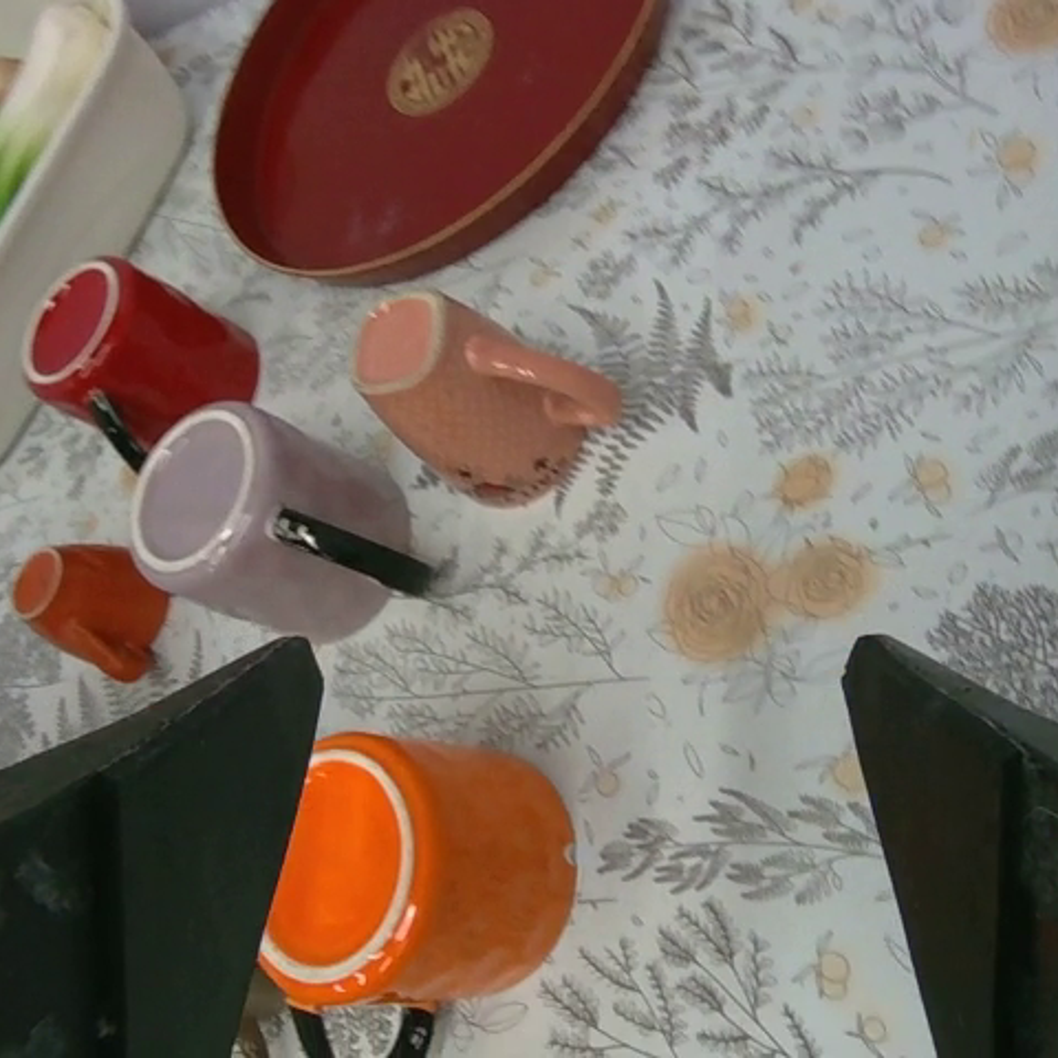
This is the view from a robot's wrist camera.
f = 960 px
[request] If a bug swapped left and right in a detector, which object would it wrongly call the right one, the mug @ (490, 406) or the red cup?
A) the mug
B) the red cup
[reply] B
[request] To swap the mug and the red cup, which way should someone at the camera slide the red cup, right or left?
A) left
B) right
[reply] B
